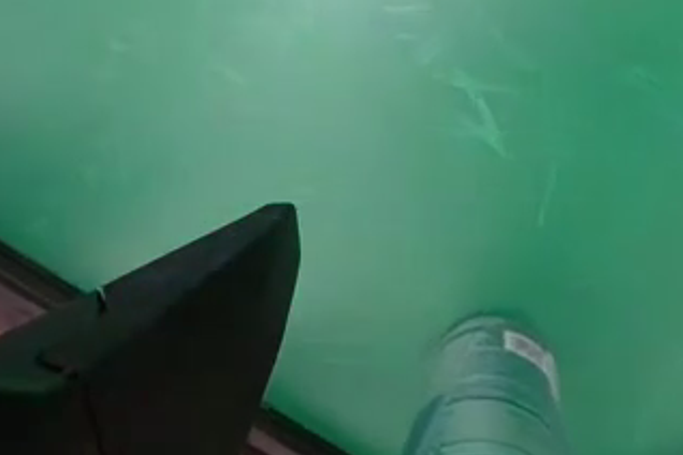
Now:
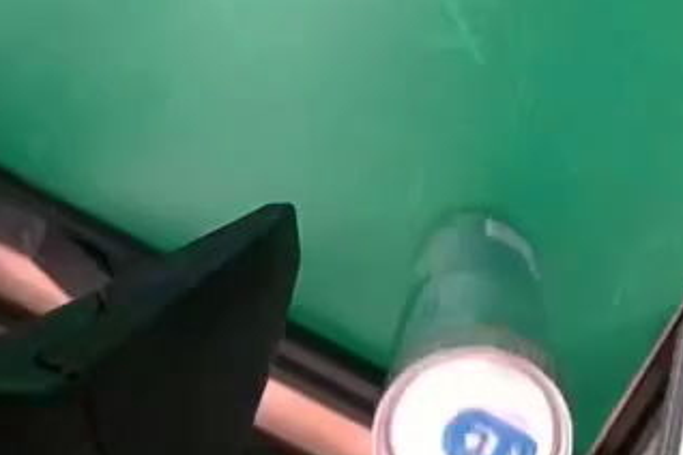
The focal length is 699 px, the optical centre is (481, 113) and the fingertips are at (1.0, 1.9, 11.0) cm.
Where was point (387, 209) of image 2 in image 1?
[399, 309]
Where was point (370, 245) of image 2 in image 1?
[379, 347]
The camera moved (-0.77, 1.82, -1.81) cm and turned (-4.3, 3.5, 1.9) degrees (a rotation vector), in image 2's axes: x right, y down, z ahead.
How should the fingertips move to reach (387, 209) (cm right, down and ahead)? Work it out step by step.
In image 1: (399, 309)
Lens distortion: small
Corrected for the turn = (399, 309) rotated by (4.3, -3.5, -1.9) degrees = (363, 258)
Parallax in y = 258 - 209 = 49 px
Pixels from centre = 258 - 113 = 145 px
Depth = (focal length · move down - pixels from centre · move ahead) / parallax = (699 · 1.82 - 145 · (-1.81)) / 49 = (1272.18 - (-262.45)) / 49 = 1534.63 / 49 = 31.3 cm
Right of the camera = (x - centre x) · depth / focal length = (387 - 481) · 31.3 / 699 = -4.2 cm
Down from the camera = (y - centre y) · depth / focal length = (209 - 113) · 31.3 / 699 = 4.3 cm
Offset = (right, down, depth) - fingertips = (-4.2, 4.3, 31.3) - (1.0, 1.9, 11.0) = (-5.2, 2.4, 20.3) cm
Between the fingers? no
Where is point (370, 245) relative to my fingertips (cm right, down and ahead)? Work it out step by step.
In image 1: (379, 347)
Lens distortion: small
Corrected for the turn = (379, 347) rotated by (4.3, -3.5, -1.9) degrees = (345, 296)
Parallax in y = 296 - 245 = 51 px
Pixels from centre = 296 - 113 = 183 px
Depth = (focal length · move down - pixels from centre · move ahead) / parallax = (699 · 1.82 - 183 · (-1.81)) / 51 = (1272.18 - (-331.23)) / 51 = 1603.41 / 51 = 31.4 cm
Right of the camera = (x - centre x) · depth / focal length = (370 - 481) · 31.4 / 699 = -5.0 cm
Down from the camera = (y - centre y) · depth / focal length = (245 - 113) · 31.4 / 699 = 5.9 cm
Offset = (right, down, depth) - fingertips = (-5.0, 5.9, 31.4) - (1.0, 1.9, 11.0) = (-6.0, 4.0, 20.4) cm
Between the fingers? no
